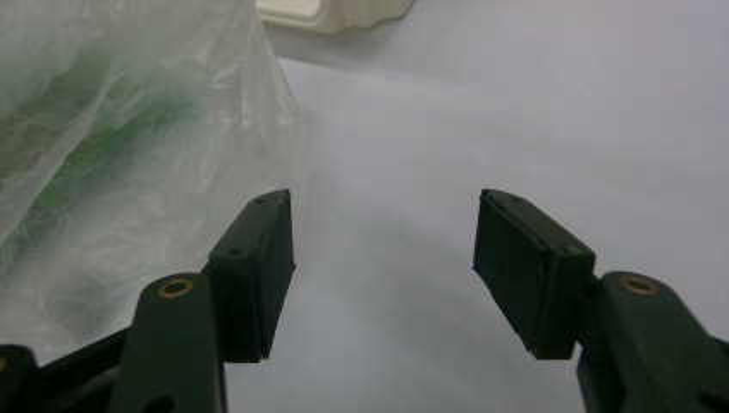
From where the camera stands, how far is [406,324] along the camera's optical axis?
0.456ft

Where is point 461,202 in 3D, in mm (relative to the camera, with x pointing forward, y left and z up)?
(161, -42, 2)

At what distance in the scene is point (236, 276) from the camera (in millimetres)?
70

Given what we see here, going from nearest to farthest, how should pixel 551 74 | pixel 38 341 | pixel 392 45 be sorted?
pixel 38 341 → pixel 551 74 → pixel 392 45

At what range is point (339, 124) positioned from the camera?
194mm

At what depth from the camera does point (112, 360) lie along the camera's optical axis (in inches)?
2.53

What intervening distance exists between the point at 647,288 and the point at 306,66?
0.20 meters

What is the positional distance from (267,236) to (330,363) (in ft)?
0.26

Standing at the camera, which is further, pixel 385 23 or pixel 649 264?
pixel 385 23

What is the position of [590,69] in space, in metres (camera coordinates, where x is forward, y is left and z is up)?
(0.186, -0.114, 0.068)

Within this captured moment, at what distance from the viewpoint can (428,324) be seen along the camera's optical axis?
13.8 centimetres

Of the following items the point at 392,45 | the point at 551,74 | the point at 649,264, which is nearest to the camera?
the point at 649,264

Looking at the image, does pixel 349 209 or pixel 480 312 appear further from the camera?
pixel 349 209

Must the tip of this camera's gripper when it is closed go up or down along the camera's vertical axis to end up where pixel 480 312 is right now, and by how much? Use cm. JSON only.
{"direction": "down", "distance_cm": 3.3}

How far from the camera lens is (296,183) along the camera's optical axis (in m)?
0.18

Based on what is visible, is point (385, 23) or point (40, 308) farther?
point (385, 23)

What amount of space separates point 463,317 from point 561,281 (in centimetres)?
7.2

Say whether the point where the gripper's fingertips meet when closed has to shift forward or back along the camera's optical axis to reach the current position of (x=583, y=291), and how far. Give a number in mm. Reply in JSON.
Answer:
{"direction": "back", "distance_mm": 41}

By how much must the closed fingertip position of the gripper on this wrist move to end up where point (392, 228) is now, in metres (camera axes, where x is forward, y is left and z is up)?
(0.047, -0.004, -0.003)

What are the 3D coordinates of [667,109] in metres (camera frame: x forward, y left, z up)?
(0.168, -0.138, 0.044)

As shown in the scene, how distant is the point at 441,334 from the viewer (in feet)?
0.44

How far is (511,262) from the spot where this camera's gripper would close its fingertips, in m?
0.04

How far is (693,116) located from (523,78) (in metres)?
0.07

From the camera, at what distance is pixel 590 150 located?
0.536ft

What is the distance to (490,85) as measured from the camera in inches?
7.53

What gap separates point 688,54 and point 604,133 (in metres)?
0.07
